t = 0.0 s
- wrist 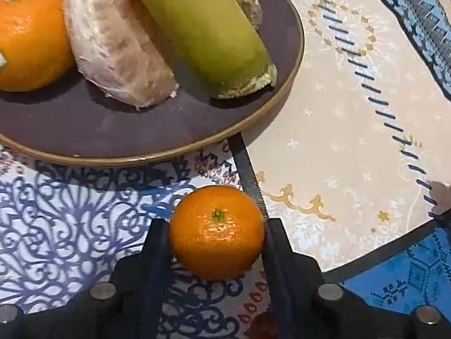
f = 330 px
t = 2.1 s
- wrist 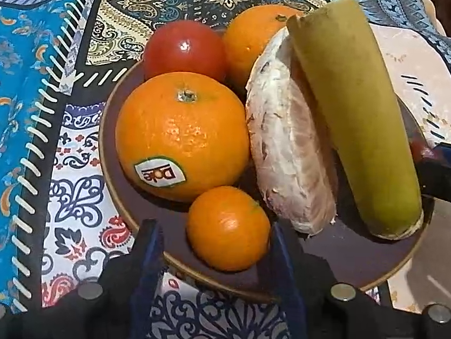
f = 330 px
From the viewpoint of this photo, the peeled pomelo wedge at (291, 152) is 13 cm away.
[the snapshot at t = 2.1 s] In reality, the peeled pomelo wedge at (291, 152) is 3 cm wide.
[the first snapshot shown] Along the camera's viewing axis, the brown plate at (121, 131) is 14 cm out.
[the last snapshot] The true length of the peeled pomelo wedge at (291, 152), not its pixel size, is 8 cm.
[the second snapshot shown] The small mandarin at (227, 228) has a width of 3 cm.
